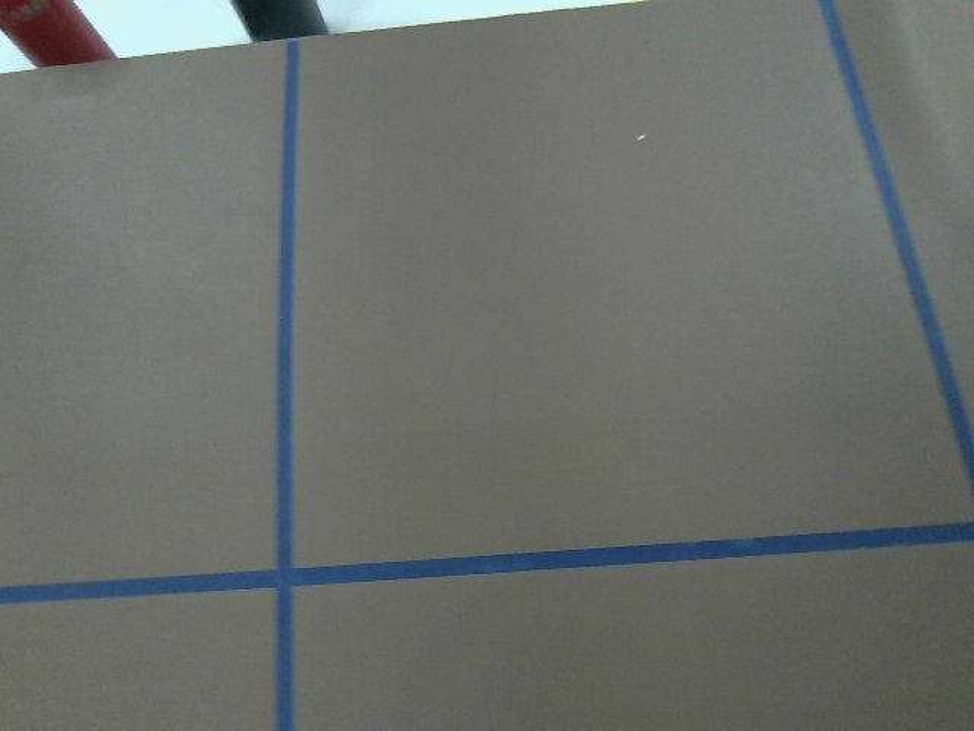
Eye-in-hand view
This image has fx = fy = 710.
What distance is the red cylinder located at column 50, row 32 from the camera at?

About 54.8 cm.

